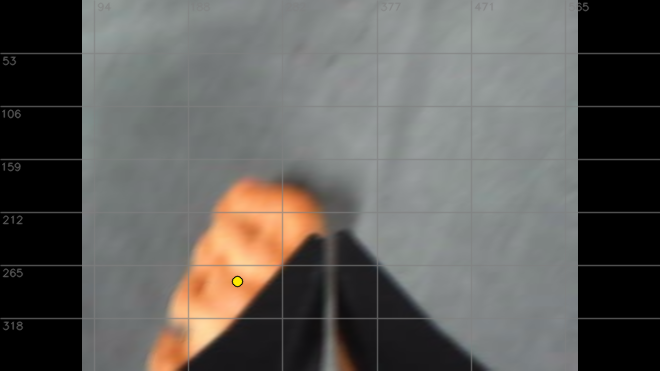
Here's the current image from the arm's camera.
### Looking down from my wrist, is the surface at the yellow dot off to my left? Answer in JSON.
{"value": true}

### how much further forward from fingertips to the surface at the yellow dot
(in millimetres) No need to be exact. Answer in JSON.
{"value_mm": 142}

